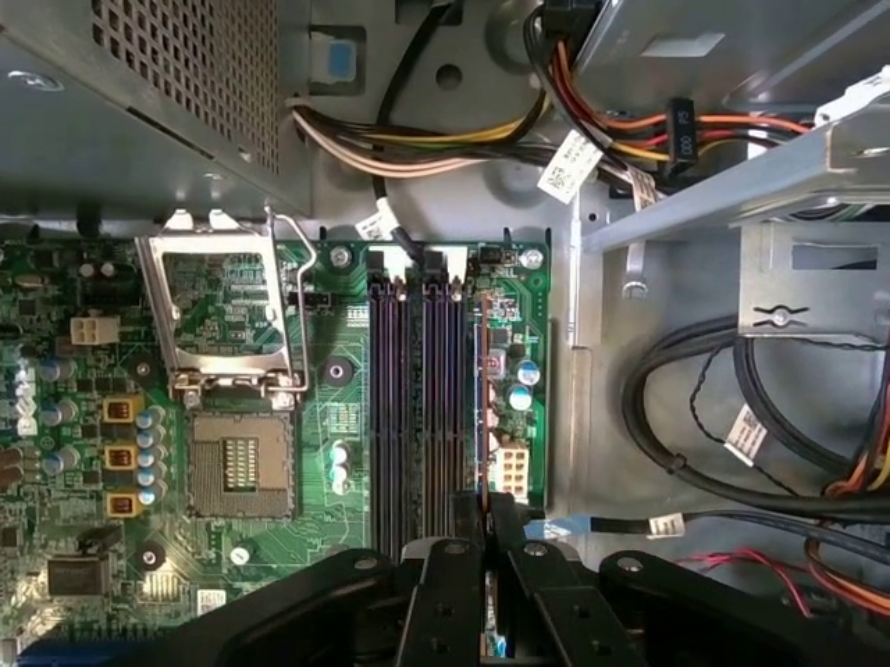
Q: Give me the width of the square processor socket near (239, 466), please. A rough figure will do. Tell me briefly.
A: About 4 cm, judging by the image.
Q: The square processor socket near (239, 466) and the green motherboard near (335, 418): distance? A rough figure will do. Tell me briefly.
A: About 4 cm, straight-line.
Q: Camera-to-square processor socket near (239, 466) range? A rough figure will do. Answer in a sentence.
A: The square processor socket near (239, 466) sits about 21 cm away.
